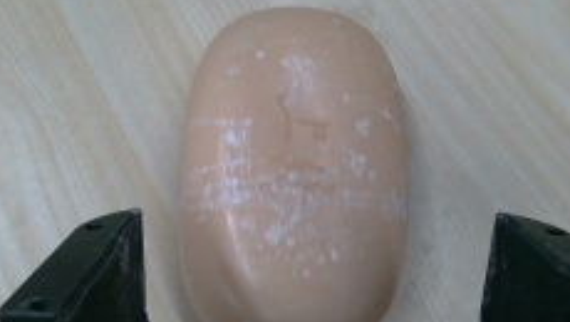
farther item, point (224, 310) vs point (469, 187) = point (469, 187)
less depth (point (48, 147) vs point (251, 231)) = point (251, 231)
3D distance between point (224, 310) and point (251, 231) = 0.8 in
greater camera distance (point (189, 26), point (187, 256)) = point (189, 26)
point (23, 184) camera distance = 6.0 in
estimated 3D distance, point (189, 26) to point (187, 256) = 3.0 in
